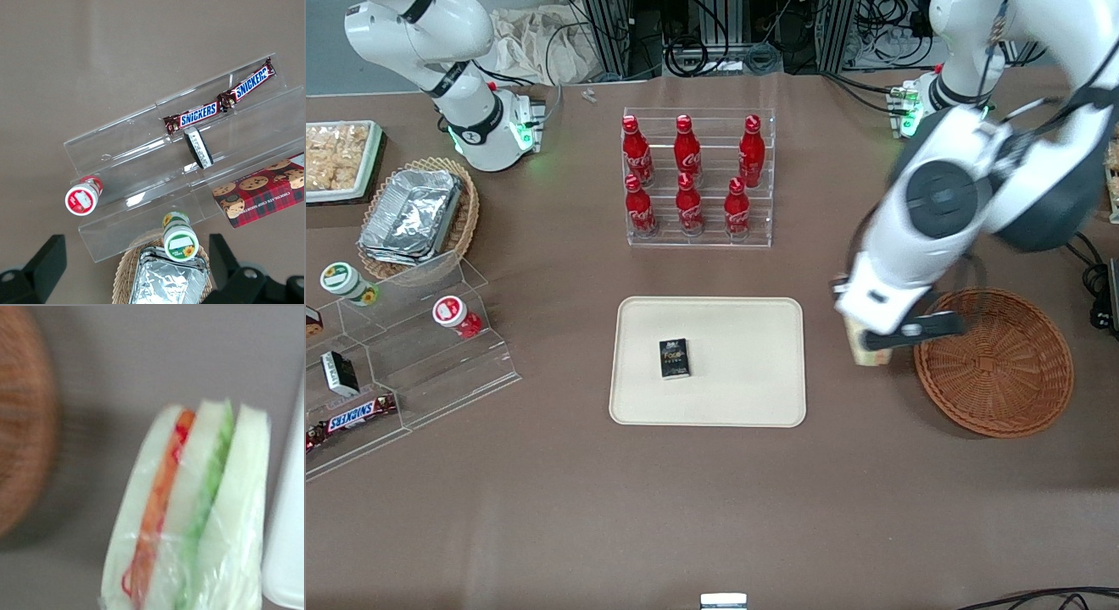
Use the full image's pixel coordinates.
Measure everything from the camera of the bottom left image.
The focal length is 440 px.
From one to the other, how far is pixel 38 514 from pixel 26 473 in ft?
0.26

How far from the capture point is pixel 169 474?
16.0 centimetres

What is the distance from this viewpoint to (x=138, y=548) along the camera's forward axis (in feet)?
0.47

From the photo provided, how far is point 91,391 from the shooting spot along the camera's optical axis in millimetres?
429

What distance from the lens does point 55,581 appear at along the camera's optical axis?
1.573 feet

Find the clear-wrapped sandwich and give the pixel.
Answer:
(189, 552)

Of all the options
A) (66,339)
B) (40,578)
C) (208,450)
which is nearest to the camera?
(208,450)

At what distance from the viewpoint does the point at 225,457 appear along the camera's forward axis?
0.17 m

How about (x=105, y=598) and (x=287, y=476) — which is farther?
(x=287, y=476)

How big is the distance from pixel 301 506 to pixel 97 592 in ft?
0.76

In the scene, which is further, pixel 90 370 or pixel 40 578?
pixel 40 578

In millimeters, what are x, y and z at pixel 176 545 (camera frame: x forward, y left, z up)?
(140, -8, -28)

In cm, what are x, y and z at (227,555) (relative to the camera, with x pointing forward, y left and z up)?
(13.9, -2.4, -3.2)

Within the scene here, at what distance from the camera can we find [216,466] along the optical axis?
16.1 cm

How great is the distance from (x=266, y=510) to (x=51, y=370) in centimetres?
23.7

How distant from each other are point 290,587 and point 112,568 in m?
0.33

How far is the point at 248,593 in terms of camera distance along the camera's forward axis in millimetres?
141

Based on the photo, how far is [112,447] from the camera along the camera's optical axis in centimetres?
43.5
